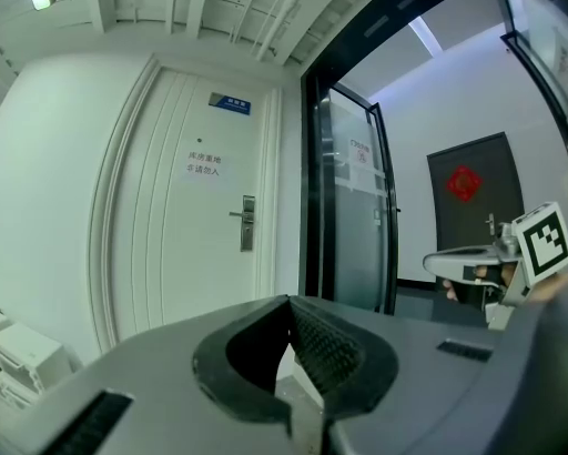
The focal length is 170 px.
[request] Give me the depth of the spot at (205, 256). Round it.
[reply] About 89 cm.
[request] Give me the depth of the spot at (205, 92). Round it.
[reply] About 91 cm.
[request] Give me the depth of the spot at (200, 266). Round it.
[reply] About 87 cm.
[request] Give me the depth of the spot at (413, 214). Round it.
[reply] About 323 cm.
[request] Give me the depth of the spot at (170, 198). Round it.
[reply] About 81 cm.
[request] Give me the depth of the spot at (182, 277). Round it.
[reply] About 82 cm.
